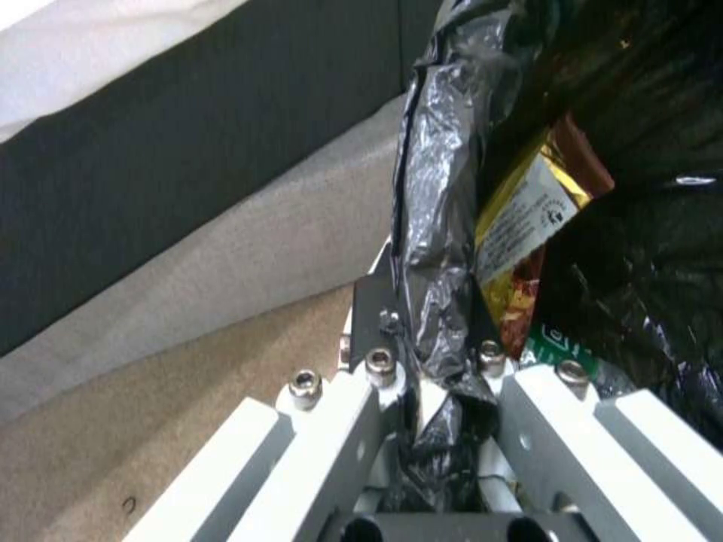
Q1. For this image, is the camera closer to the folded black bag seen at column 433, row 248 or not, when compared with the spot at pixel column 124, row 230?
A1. Yep.

